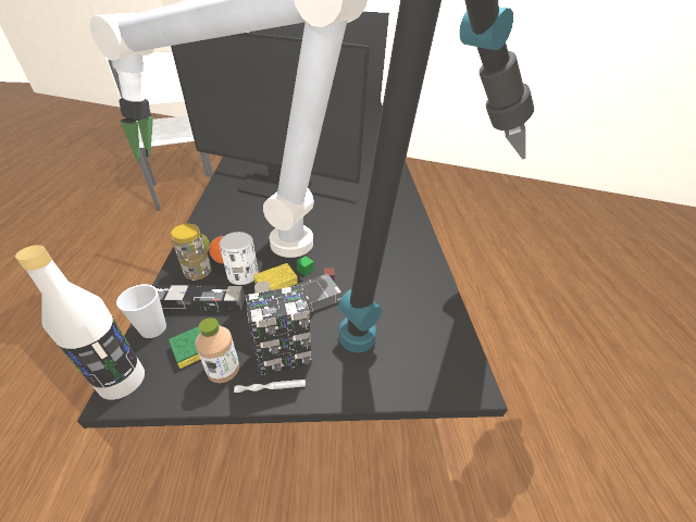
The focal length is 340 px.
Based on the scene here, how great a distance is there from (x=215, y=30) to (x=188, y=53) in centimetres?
42.5

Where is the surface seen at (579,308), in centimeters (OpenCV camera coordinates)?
(120.9, 24.7, 178.7)

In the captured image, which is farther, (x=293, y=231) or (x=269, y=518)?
(x=269, y=518)

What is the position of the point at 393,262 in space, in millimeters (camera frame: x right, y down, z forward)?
(121, 4, 915)

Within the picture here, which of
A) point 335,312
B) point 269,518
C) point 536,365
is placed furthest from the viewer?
point 536,365

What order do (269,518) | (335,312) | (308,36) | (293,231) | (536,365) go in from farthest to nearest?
1. (536,365)
2. (269,518)
3. (293,231)
4. (335,312)
5. (308,36)

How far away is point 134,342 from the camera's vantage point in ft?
2.263

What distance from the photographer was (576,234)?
91.09 inches

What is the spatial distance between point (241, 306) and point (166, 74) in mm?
2143

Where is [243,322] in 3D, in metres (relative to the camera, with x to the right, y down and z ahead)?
(-0.227, 0.133, 0.740)

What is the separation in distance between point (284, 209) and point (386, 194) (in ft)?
1.269

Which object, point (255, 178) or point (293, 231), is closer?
point (293, 231)

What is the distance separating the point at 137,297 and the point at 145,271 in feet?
4.412

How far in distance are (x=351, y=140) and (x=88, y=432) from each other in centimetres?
135.6

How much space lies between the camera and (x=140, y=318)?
25.54 inches

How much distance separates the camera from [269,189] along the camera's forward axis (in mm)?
1163

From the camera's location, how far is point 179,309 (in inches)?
29.49

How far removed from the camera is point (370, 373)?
0.660 metres

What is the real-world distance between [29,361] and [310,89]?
1642 millimetres

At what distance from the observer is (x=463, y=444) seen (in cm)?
124.1

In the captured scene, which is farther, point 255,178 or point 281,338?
point 255,178

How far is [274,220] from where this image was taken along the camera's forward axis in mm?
855

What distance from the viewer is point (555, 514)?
108.9cm
